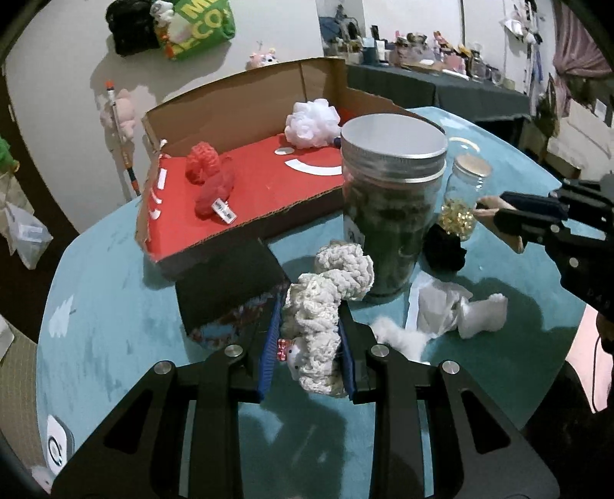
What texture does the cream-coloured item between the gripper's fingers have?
Chunky, knitted or braided texture

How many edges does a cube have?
A cube has twelve edges.

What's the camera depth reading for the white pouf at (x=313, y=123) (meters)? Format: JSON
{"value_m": 0.33}

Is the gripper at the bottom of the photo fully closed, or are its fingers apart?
The gripper's fingers are apart, with a soft item between them.

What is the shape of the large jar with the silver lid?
Cylindrical

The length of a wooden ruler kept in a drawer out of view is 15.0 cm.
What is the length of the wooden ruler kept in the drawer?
15.0 cm

